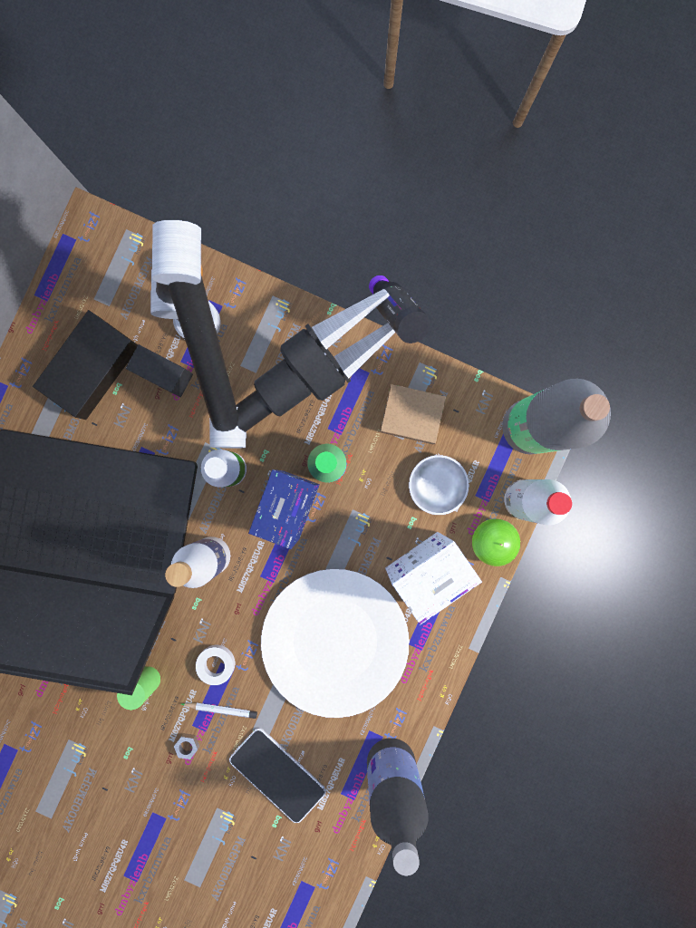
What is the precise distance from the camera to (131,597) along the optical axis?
1.12 metres

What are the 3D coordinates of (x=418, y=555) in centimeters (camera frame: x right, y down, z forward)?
(10.1, 13.2, 106.4)

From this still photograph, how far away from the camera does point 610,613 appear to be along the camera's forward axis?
2.05 meters

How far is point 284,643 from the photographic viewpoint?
1145 millimetres

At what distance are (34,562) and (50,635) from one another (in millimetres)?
152

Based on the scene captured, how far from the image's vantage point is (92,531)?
45.09 inches

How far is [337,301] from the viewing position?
6.774 ft

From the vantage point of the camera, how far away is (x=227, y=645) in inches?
45.45

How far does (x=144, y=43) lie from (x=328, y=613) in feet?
5.85

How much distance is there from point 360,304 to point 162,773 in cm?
78.0

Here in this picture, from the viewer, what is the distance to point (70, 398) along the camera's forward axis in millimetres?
1113

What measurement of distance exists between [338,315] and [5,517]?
23.85 inches

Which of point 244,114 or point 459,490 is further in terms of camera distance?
point 244,114

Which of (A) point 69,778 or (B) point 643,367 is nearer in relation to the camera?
(A) point 69,778

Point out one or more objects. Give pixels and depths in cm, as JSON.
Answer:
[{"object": "cylinder", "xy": [142, 689], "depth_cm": 106.5}, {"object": "box", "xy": [85, 366], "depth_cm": 111.4}]

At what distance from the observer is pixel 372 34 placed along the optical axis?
6.826 feet

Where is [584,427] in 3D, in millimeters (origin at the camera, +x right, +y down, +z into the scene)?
(285, -44, 885)

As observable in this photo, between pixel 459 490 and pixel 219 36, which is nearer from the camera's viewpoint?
pixel 459 490
